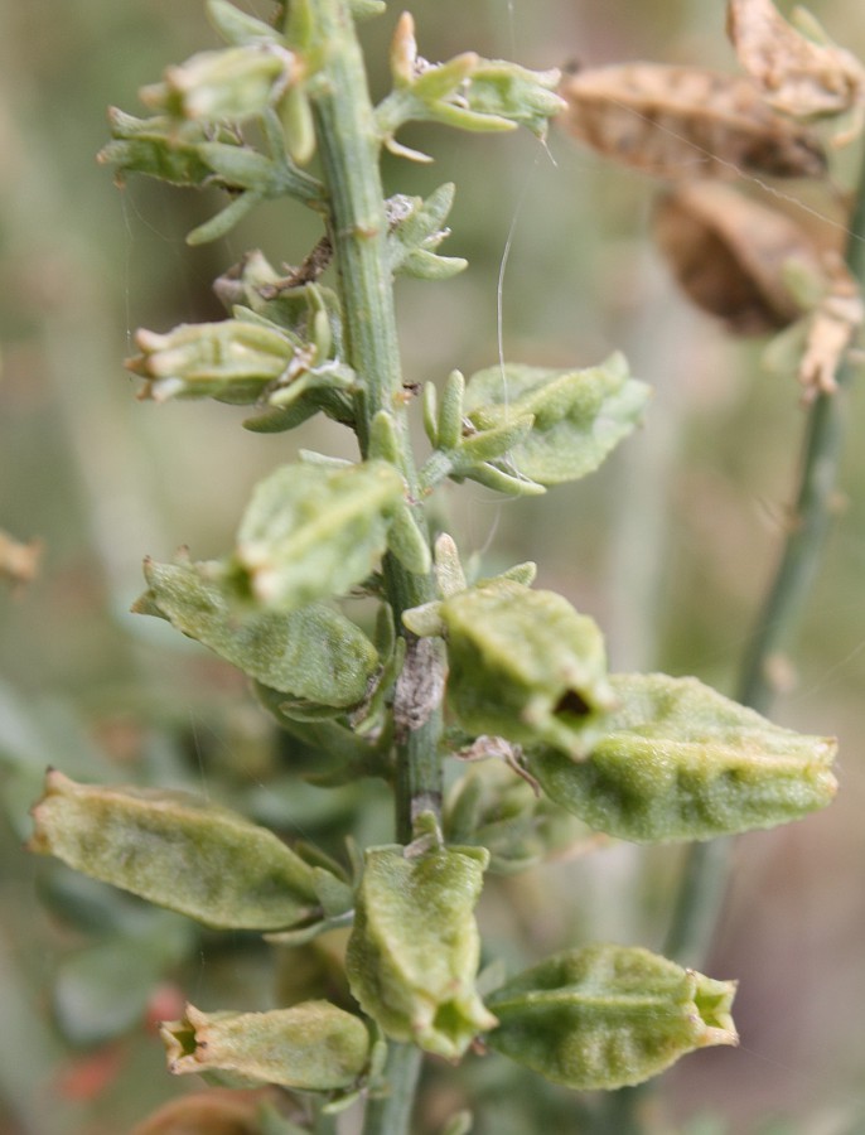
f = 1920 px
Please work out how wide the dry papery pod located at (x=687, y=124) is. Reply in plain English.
0.6 cm wide.
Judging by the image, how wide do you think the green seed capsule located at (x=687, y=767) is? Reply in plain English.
About 0.6 cm.
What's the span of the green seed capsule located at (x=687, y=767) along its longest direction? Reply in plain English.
It's about 1.1 cm long.
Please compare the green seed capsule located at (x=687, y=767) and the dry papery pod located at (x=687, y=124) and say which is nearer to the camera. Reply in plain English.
The green seed capsule, it seems.
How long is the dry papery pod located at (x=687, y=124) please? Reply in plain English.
Looks like 1.3 cm.
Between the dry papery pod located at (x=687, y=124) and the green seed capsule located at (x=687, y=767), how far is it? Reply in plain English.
Just about 4.0 cm.
